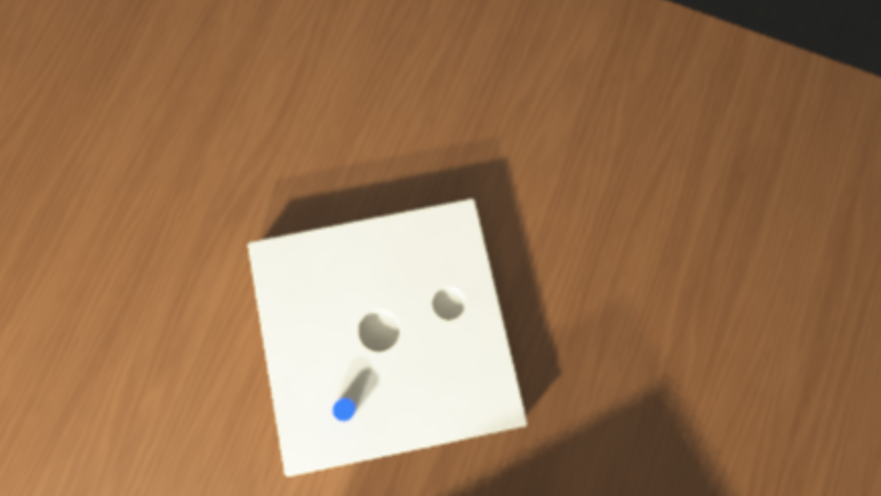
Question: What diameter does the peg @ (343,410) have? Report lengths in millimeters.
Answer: Approximately 11 millimetres.

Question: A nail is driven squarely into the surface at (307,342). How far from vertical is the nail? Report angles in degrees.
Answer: Approximately 0°.

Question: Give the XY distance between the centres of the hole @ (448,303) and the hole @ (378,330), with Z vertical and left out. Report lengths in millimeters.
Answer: Approximately 37 millimetres.

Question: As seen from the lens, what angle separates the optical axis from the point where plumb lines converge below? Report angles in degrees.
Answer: Approximately 12°.

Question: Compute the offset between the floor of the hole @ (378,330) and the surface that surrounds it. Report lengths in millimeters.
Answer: Approximately 9 millimetres.

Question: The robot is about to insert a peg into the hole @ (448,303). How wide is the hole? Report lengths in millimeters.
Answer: Approximately 17 millimetres.

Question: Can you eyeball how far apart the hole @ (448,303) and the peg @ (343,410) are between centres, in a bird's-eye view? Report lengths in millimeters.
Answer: Approximately 71 millimetres.

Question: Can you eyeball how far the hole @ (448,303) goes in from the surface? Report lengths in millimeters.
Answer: Approximately 7 millimetres.

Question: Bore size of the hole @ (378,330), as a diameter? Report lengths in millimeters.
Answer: Approximately 21 millimetres.

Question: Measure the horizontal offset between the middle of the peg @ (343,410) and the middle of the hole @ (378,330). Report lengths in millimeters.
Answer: Approximately 40 millimetres.

